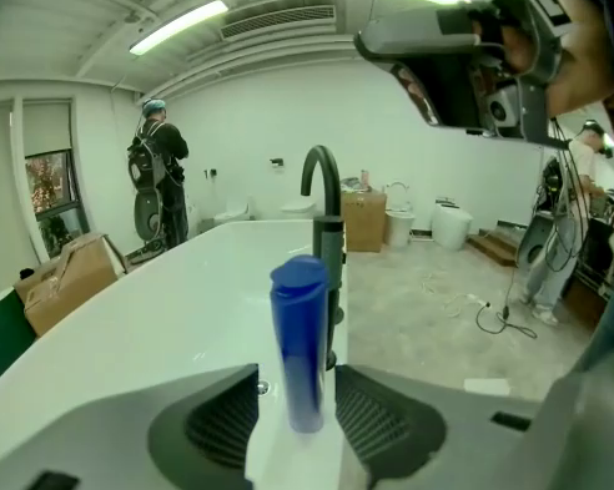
### How far is the spot at (372, 316) from me, looking through this camera? Reply in plain English.
The distance from the camera to the spot at (372, 316) is 1.07 metres.

### Of the spot at (238, 183) and the spot at (454, 350), which is a longer way from the camera? Reply in plain English.
Of the spot at (238, 183) and the spot at (454, 350), the one with the larger depth is the spot at (238, 183).

### Straight-line distance, the spot at (397, 160) to the spot at (372, 316)? Reply in plain English.
From the spot at (397, 160) to the spot at (372, 316) it is 2.26 metres.

### So how far away from us is the spot at (397, 160) in this picture? Reply in plain English.
The estimated depth of the spot at (397, 160) from the camera is 2.41 metres.

### How much distance separates the camera from the spot at (315, 116)? Reply in plain English.
In camera coordinates, the spot at (315, 116) has a depth of 2.37 metres.

